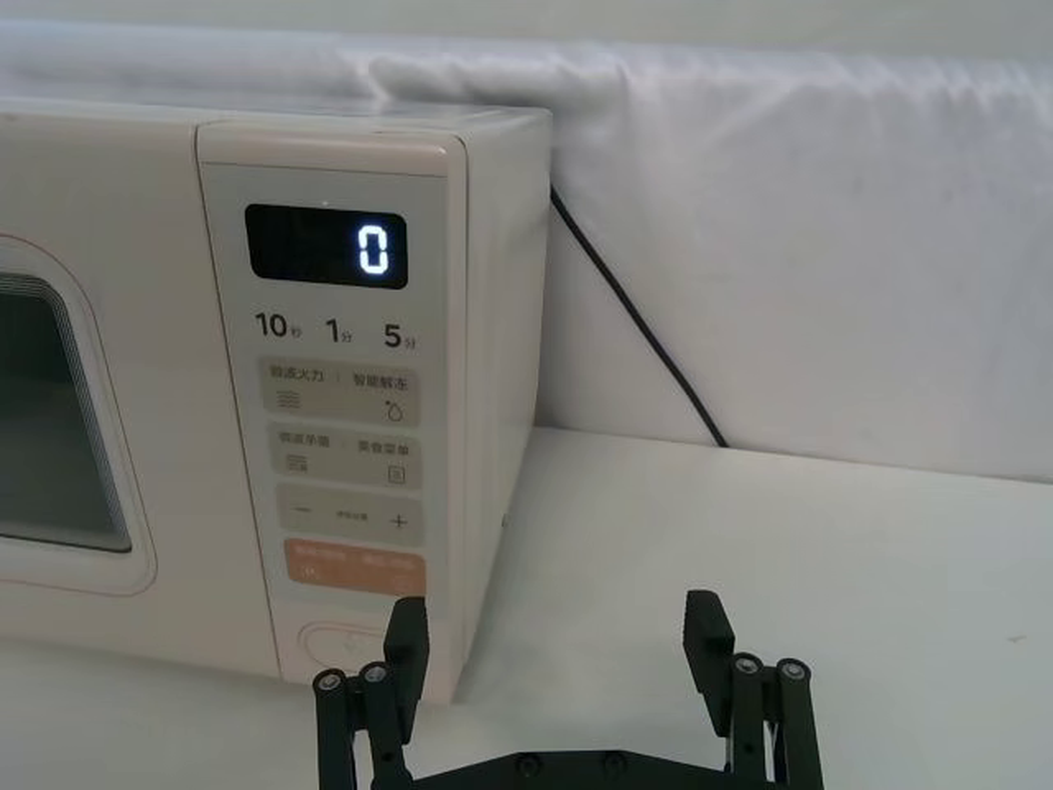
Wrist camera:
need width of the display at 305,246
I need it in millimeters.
I'd say 23mm.
